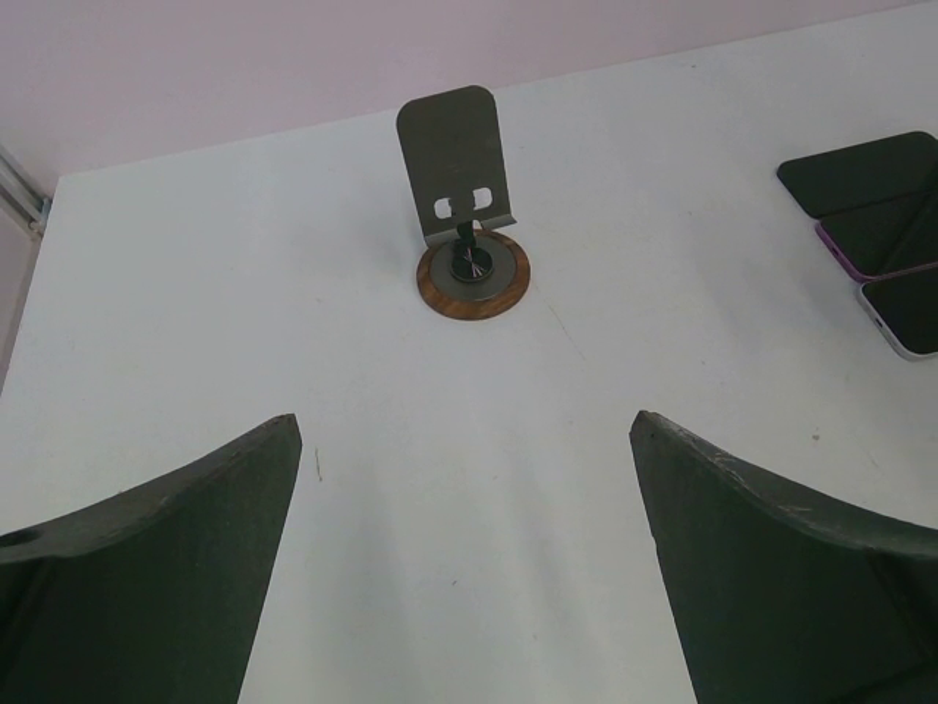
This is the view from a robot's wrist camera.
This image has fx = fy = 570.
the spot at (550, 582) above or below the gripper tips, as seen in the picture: Below
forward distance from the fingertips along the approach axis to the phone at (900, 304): 8.7 inches
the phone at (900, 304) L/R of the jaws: Right
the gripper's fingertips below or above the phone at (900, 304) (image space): Below
